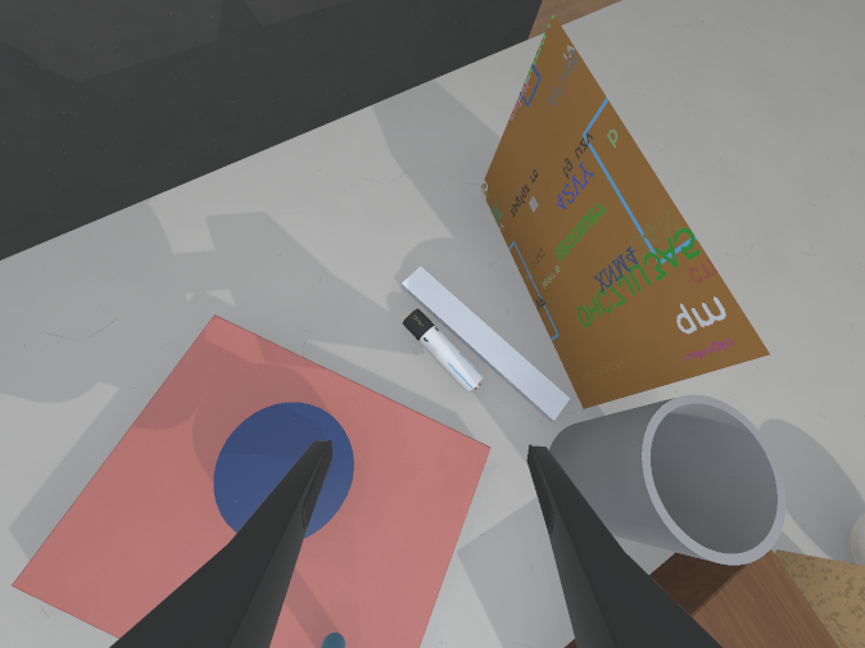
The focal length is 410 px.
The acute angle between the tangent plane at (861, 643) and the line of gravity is 1 degree.
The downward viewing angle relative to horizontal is 68 degrees.
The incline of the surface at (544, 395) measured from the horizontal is 0 degrees.
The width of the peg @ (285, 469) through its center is 2 in.
